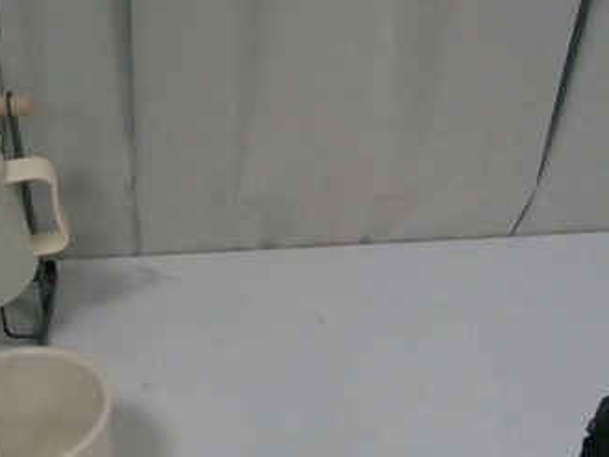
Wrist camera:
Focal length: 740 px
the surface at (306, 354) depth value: 534 millimeters
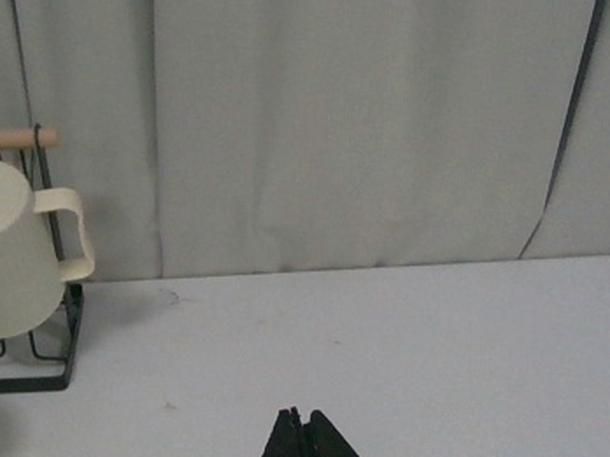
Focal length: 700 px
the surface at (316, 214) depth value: 615 millimeters
